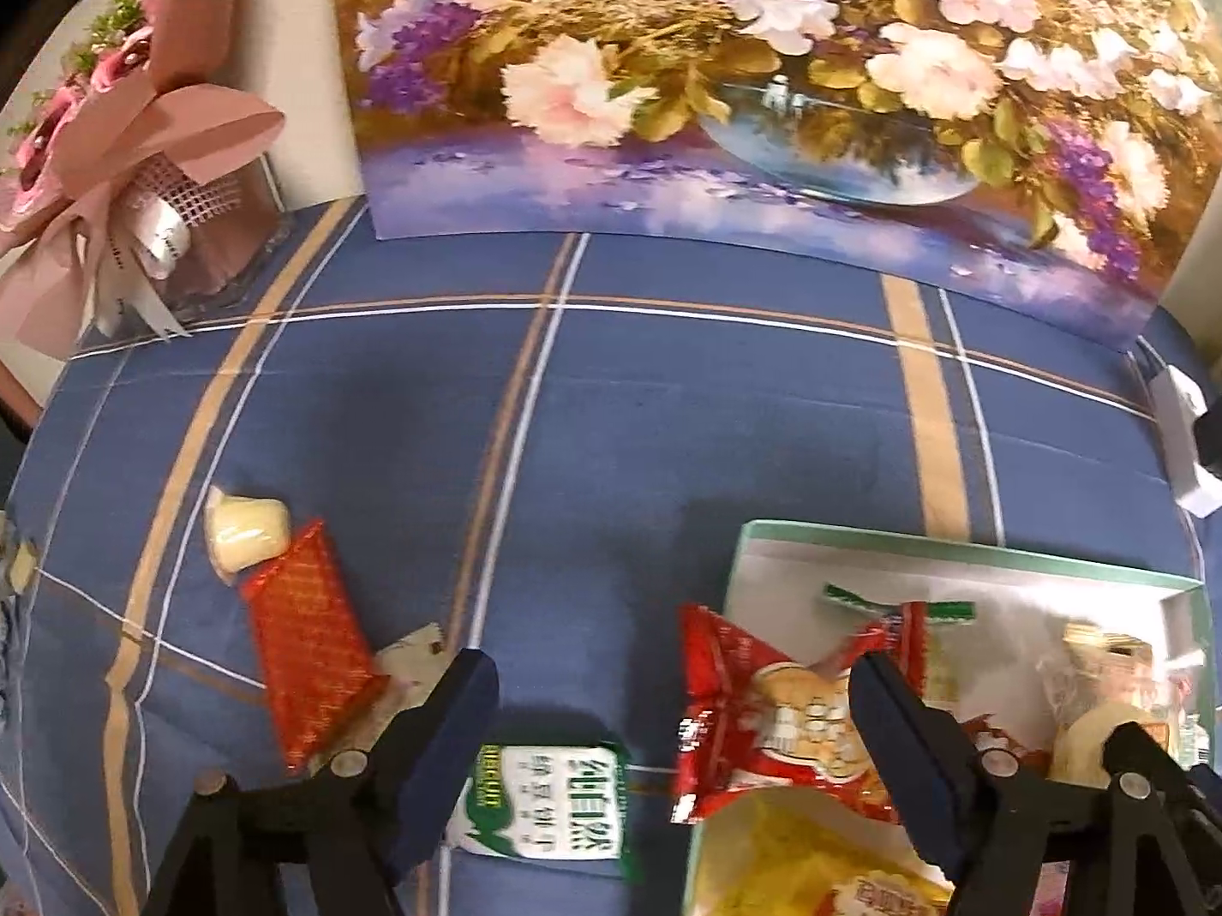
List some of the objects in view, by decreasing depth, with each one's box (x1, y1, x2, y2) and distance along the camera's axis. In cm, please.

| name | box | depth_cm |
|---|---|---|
| cream wrapped candy | [205, 488, 291, 583] | 18.0 |
| red snack package | [242, 521, 390, 770] | 16.2 |
| green and white biscuit package | [446, 745, 627, 861] | 15.3 |
| red snack package | [961, 713, 1051, 776] | 15.0 |
| red snack package | [673, 602, 925, 823] | 14.0 |

